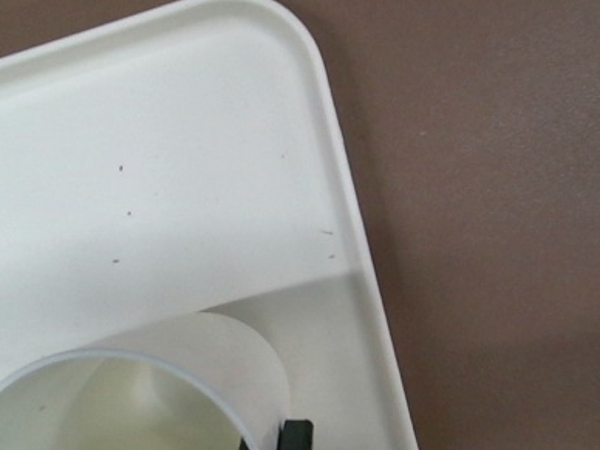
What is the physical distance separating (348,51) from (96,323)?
131 millimetres

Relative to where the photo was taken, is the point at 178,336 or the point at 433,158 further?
the point at 433,158

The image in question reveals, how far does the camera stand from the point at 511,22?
19.3 cm

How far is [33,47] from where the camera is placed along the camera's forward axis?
0.723ft

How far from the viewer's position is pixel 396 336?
0.668 ft

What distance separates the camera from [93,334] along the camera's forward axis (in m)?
0.219

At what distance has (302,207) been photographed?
204mm

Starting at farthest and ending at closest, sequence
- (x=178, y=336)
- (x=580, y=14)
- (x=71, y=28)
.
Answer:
(x=71, y=28), (x=580, y=14), (x=178, y=336)

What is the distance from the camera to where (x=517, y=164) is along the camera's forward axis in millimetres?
195

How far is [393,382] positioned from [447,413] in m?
0.022

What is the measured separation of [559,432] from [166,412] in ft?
0.445

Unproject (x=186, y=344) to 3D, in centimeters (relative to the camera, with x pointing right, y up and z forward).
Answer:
(-2.9, -3.0, 15.3)

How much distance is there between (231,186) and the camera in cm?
20.8

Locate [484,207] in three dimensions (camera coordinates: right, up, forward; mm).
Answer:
(61, 6, 197)

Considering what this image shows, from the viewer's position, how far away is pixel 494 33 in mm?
194

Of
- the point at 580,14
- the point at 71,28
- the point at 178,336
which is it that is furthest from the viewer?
the point at 71,28

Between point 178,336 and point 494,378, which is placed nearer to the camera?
point 178,336

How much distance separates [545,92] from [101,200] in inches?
6.15

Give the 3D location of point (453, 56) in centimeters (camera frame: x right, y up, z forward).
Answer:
(5.1, 5.6, 19.6)

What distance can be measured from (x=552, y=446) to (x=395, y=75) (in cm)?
13.5

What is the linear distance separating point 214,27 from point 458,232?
0.355ft

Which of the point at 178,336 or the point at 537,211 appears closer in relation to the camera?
the point at 178,336

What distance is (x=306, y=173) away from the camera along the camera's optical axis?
0.203 metres
